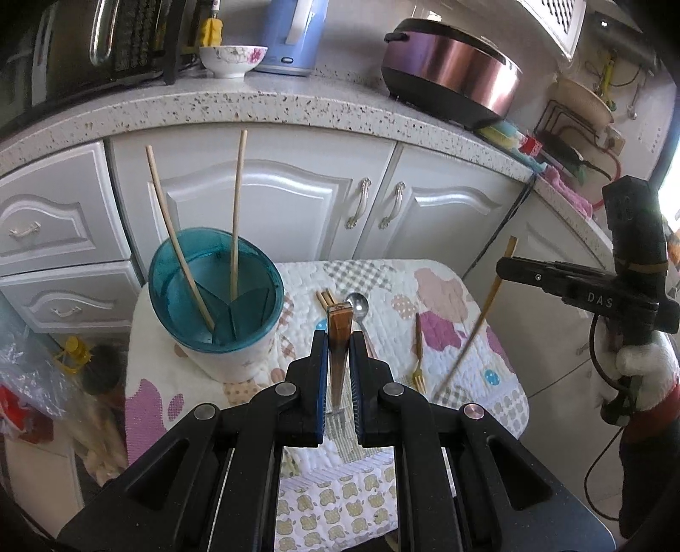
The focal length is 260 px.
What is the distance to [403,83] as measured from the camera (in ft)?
1.477

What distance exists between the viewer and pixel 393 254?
1.974ft

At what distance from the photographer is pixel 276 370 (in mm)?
298

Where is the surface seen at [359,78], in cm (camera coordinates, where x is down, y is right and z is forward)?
(-60.9, 7.1, 63.0)

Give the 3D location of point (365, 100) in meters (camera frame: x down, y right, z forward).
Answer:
(-0.283, 0.047, 0.348)

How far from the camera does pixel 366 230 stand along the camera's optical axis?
1.691ft

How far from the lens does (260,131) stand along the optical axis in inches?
11.79

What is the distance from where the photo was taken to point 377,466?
0.241 metres

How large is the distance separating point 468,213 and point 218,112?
0.561m

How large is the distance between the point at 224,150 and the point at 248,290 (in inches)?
7.97

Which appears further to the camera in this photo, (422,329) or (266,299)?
(422,329)

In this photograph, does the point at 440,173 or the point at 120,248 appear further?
the point at 440,173

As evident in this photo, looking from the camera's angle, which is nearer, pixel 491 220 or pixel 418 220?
pixel 418 220

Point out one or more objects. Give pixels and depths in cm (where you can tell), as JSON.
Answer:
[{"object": "brown-handled metal fork", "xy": [339, 344], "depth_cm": 11.8}, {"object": "patchwork quilted cloth", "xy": [446, 297], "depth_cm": 46.1}, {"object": "small gold-tined fork", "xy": [419, 357], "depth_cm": 35.8}, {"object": "teal divided insert", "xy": [217, 293], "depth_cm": 25.8}, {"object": "silver metal spoon", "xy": [358, 304]}]

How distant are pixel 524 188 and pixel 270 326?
689 millimetres

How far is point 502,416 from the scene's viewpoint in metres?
0.310

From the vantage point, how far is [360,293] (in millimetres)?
417

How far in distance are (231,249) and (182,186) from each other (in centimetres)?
18.1
